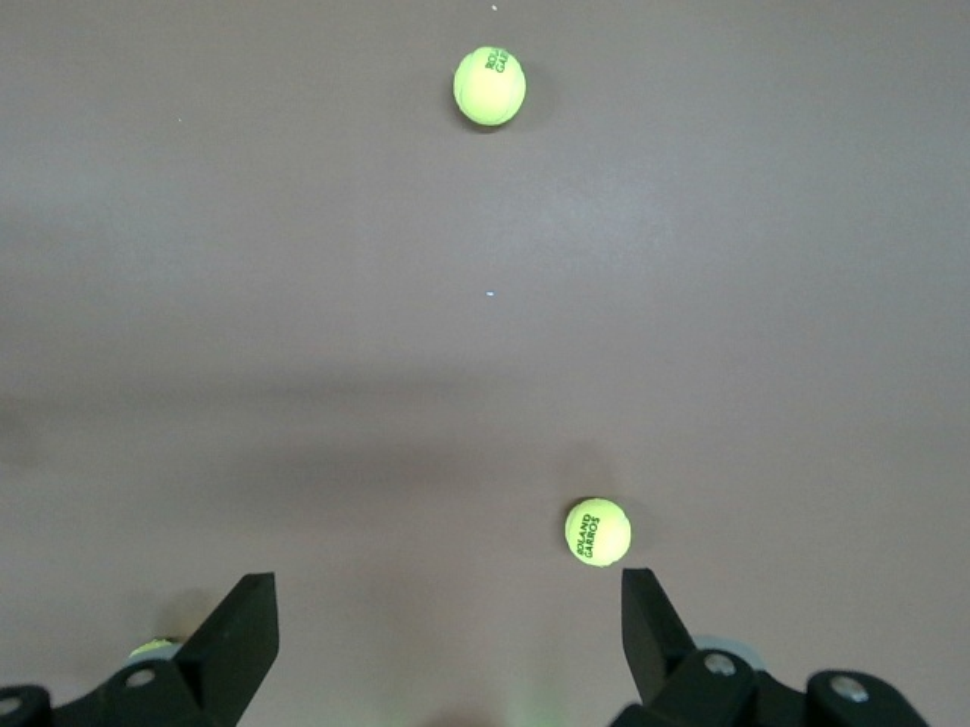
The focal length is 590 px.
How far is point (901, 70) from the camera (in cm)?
58.2
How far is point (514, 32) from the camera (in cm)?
58.3
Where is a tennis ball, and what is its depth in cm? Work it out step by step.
Pixel: (490, 79)
Edges: (453, 86), (525, 86)
Apparent span = 525 - 453 = 72 px
Actual span ≈ 6.7 cm
Distance = focal length · actual span / apparent span = 590 · 6.7 / 72 = 54.9 cm
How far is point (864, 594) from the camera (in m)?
0.666
